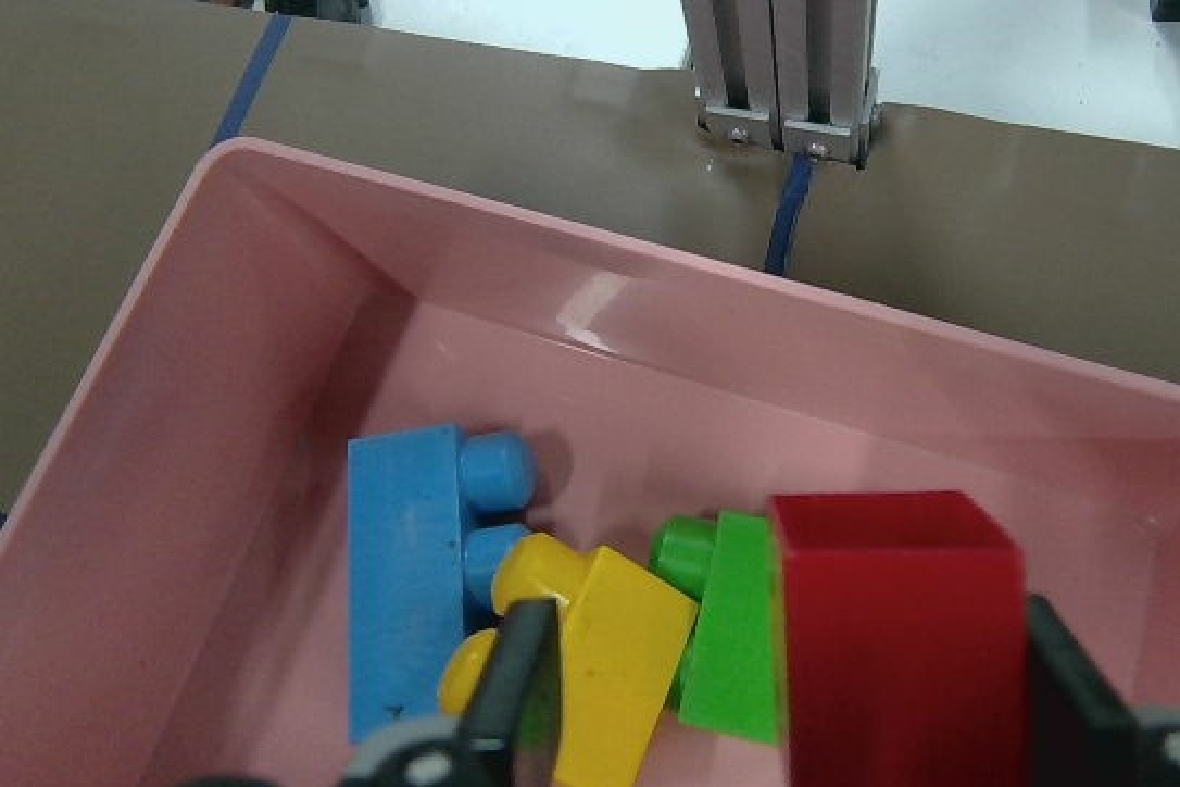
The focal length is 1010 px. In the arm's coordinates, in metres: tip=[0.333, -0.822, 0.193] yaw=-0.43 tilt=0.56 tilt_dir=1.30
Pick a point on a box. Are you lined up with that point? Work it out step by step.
Box: at (283, 268)
Where the gripper would land: (774, 642)
Error right in the image ≈ -0.170 m
Error up in the image ≈ 0.141 m
Image right, in the arm's axes = (cos(yaw), sin(yaw)) = (cos(-0.43), sin(-0.43)) = (0.909, -0.417)
Image up, in the arm's axes = (-sin(yaw), cos(yaw)) = (0.417, 0.909)
Move = error right * image right + error up * image up = -0.170 * (0.909, -0.417) + 0.141 * (0.417, 0.909) = (-0.096, 0.199) m
Target = tip + move = (0.333, -0.822) + (-0.096, 0.199) = (0.237, -0.623) m
Distance to move = sqrt((-0.096)^2 + 0.199^2) = 0.221 m
Lined up (within 0.02 m)? 0.221 >= 0.02, so no
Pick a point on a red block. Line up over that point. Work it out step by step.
Red block: at (896, 616)
Where the gripper would land: (774, 642)
Error right in the image ≈ 0.018 m
Error up in the image ≈ 0.002 m
Image right, in the arm's axes = (cos(yaw), sin(yaw)) = (cos(-0.43), sin(-0.43)) = (0.909, -0.417)
Image up, in the arm's axes = (-sin(yaw), cos(yaw)) = (0.417, 0.909)
Move = error right * image right + error up * image up = 0.018 * (0.909, -0.417) + 0.002 * (0.417, 0.909) = (0.017, -0.006) m
Target = tip + move = (0.333, -0.822) + (0.017, -0.006) = (0.350, -0.828) m
Distance to move = sqrt(0.017^2 + (-0.006)^2) = 0.018 m
Lined up before moving (within 0.02 m)? 0.018 < 0.02, so yes
